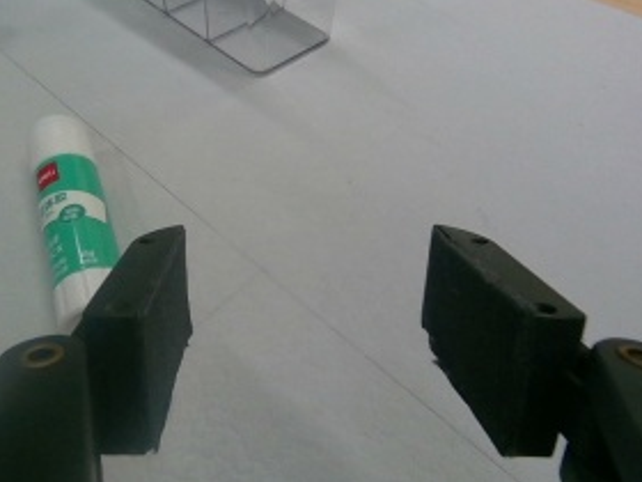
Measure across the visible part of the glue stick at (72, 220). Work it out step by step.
Actual size ≈ 2.2 cm
Opposite edges: (43, 226), (106, 215)
Apparent size = √((106 − 43)² + (226 − 215)²) = 64 px
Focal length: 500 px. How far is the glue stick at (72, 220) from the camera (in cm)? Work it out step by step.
Depth = focal length × actual size / apparent size = 500 × 2.2 / 64 = 17.2 cm
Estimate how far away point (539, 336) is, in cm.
6.9
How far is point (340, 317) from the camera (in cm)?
18.2
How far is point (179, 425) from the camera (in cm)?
15.8
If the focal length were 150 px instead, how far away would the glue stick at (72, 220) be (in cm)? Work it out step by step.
Depth = focal length × actual size / apparent size = 150 × 2.2 / 64 = 5.2 cm
